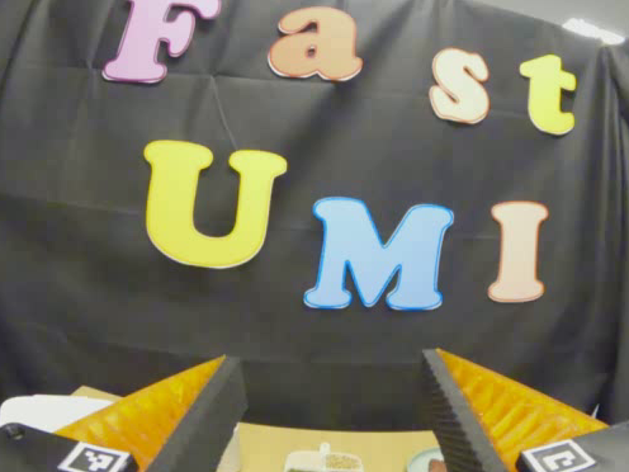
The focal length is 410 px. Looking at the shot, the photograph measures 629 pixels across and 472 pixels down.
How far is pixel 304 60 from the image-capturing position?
39.88 inches

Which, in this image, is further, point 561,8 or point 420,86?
point 561,8

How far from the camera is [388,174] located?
3.387 ft

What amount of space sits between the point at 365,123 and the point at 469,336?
72.8 cm

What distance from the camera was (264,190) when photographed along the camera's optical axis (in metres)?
1.005

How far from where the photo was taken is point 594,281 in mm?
892

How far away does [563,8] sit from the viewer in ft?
7.351

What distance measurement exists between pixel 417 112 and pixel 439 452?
1.010 meters

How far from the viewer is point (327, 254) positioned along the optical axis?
3.393ft

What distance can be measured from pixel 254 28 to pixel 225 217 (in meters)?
0.617

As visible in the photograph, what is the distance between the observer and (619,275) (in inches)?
32.43

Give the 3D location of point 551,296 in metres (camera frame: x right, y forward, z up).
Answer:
(0.661, 1.000, -0.218)

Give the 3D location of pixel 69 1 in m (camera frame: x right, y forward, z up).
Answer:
(-0.855, 0.957, 0.844)

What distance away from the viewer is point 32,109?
93.7cm

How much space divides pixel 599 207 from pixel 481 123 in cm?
43.8

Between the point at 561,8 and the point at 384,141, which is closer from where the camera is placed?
the point at 384,141

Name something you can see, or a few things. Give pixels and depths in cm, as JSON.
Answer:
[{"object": "small divided dish", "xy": [324, 471], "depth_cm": 76.0}]
